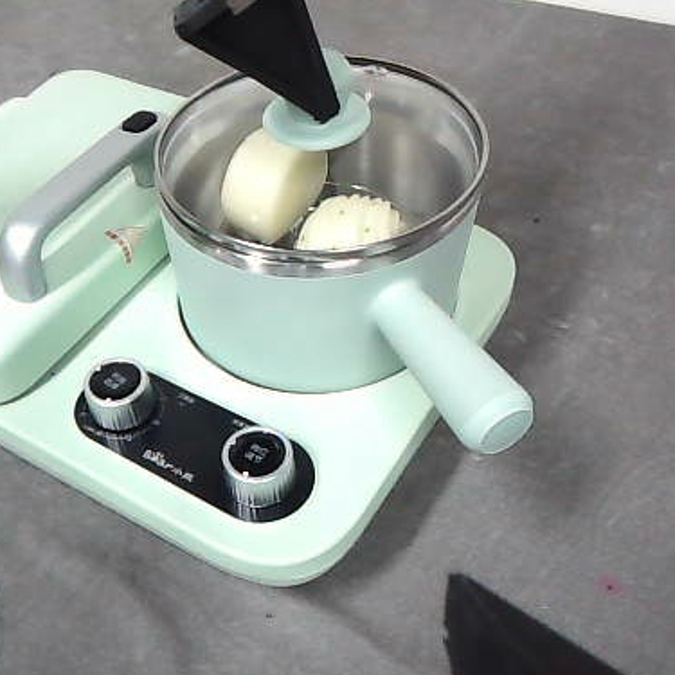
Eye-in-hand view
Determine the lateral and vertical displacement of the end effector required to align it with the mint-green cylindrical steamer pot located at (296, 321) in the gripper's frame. The gripper should go 34 millimeters right and 24 millimeters down.
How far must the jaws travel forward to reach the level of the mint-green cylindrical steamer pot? The mint-green cylindrical steamer pot: 254 millimeters.
